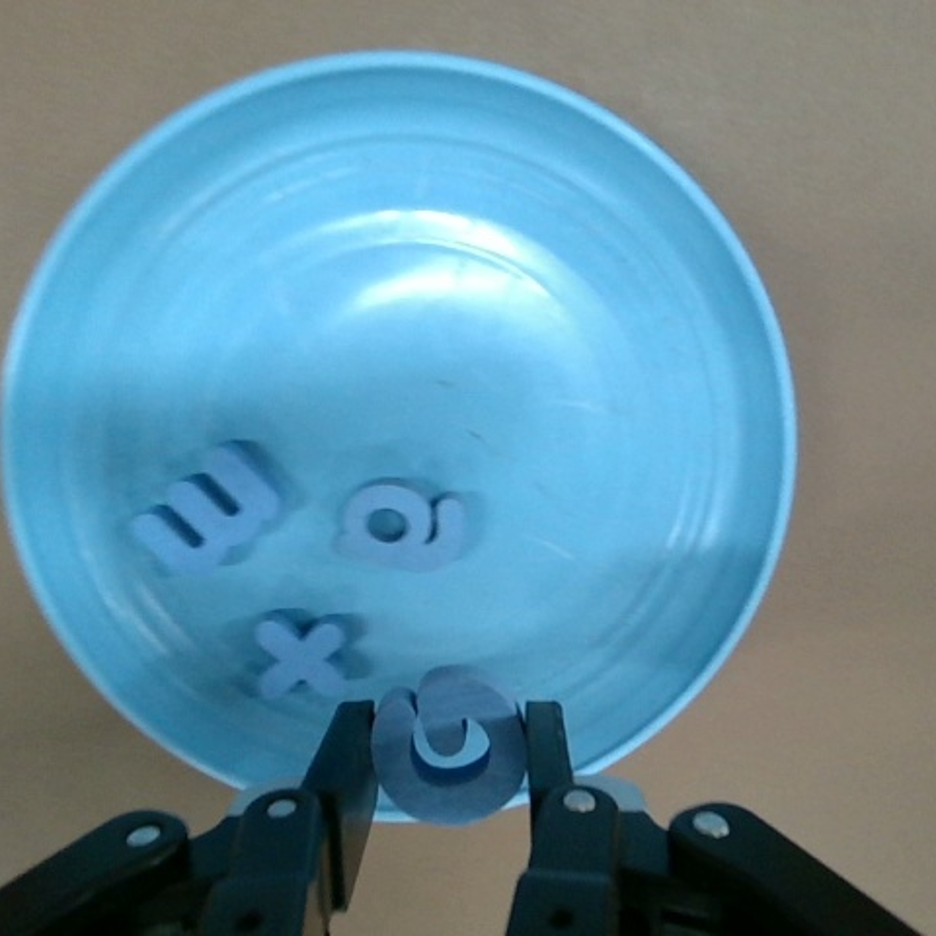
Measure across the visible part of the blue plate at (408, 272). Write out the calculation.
True size ≈ 19.3 cm
Opposite edges: (1, 431), (792, 399)
Size in pixels = √((792 − 1)² + (431 − 399)²) = 792 px
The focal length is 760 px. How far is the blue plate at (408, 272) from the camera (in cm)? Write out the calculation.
Distance = focal length × true size / size in pixels = 760 × 19.3 / 792 = 18.5 cm
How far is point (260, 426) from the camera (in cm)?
20.4
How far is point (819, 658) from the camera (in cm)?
23.9
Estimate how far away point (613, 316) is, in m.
0.203
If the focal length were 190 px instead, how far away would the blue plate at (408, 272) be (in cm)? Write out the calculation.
Distance = focal length × true size / size in pixels = 190 × 19.3 / 792 = 4.6 cm
